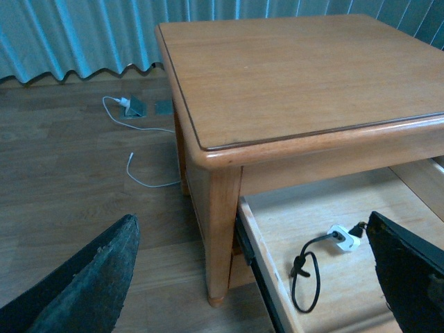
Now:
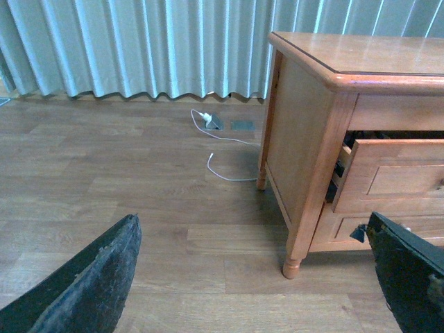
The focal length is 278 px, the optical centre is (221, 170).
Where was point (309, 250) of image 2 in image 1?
[229, 288]
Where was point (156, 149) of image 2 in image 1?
[65, 155]
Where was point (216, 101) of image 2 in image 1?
[138, 75]
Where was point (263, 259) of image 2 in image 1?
[189, 288]
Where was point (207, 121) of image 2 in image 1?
[126, 107]
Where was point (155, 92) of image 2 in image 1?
[59, 73]
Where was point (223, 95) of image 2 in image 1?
[144, 68]
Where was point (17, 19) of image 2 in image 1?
out of view
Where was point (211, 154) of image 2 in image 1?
[131, 153]
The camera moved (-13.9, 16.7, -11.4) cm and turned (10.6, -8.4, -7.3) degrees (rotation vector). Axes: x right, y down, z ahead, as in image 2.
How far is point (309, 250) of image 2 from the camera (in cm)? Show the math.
Match in image 1: (229, 288)
Lens distortion: small
With the camera's turn undone = (229, 288) rotated by (-10.6, 8.4, 7.3) degrees = (253, 359)
Disparity in y = 359 - 250 = 109 px
Pixels from centre = 359 - 170 = 189 px
Depth = (focal length · move down - pixels from centre · move ahead) / disparity = (278 · 16.7 - 189 · (-11.4)) / 109 = (4642.6 - (-2154.6)) / 109 = 6797.2 / 109 = 62.4 cm
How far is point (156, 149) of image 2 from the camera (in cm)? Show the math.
Match in image 1: (65, 155)
Lens distortion: small
With the camera's turn undone = (65, 155) rotated by (-10.6, 8.4, 7.3) degrees = (114, 190)
Disparity in x = 114 - 156 = -42 px
Pixels from centre = 114 - 221 = -107 px
Depth = (focal length · move right - pixels from centre · move ahead) / disparity = (278 · (-13.9) - (-107) · (-11.4)) / (-42) = (-3864.2 - 1219.8) / (-42) = -5084 / (-42) = 121.0 cm
